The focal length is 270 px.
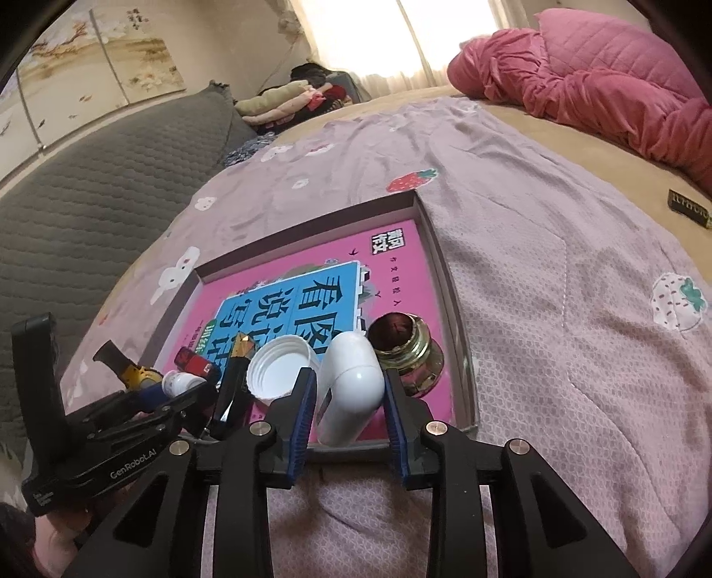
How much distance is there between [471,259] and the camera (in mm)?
196

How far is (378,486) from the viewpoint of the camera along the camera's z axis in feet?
0.39

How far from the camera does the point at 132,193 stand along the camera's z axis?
69.7 centimetres

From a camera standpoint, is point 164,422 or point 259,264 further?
point 259,264

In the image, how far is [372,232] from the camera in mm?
273

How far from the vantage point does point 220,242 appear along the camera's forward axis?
1.466 feet

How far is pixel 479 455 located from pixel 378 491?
0.250ft

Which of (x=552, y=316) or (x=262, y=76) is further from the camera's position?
(x=262, y=76)

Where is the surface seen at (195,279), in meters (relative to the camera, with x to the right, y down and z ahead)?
(-0.212, -0.035, 0.331)

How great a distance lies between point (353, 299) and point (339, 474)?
0.13 metres

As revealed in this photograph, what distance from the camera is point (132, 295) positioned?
441 millimetres

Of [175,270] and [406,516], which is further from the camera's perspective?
[175,270]

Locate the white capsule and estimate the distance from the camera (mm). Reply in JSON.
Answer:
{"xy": [353, 381], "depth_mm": 101}

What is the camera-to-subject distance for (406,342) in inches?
5.18

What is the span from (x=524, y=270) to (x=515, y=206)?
0.328 feet

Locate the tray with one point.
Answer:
(454,318)

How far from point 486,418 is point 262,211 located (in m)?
0.47

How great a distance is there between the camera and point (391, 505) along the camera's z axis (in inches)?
4.32

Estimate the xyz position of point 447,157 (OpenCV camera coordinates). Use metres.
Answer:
(0.142, -0.219, 0.348)
